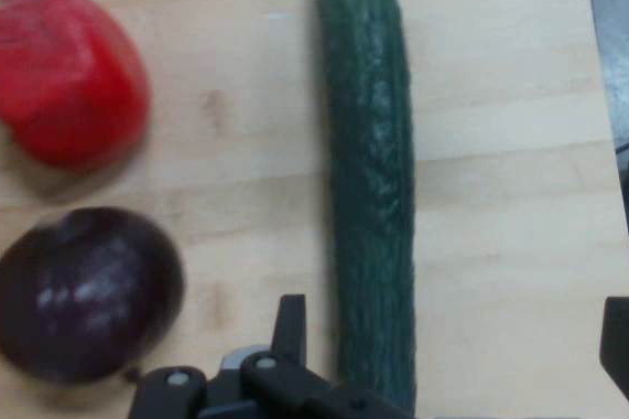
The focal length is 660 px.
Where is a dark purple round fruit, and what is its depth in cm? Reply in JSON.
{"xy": [87, 296], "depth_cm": 25.5}
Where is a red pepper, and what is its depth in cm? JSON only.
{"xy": [64, 74], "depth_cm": 27.2}
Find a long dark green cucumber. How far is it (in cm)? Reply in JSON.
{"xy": [369, 150], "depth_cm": 28.8}
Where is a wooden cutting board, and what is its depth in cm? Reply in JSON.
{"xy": [505, 207], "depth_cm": 31.8}
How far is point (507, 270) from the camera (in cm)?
31.5
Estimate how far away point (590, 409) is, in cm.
30.6
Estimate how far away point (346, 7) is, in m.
0.296
